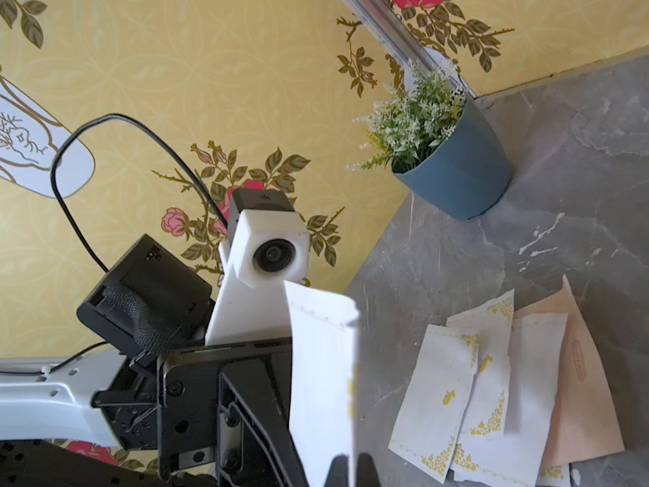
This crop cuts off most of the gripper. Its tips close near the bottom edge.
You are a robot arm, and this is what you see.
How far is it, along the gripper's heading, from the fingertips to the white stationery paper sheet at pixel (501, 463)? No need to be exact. About 14 centimeters.
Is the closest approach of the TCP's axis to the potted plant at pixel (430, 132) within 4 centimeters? No.
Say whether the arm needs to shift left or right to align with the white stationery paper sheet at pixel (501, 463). Right.
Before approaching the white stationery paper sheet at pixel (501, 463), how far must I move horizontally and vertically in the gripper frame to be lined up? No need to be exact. Right: 13 centimeters / down: 19 centimeters.
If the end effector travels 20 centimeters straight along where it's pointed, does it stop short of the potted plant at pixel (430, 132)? Yes.
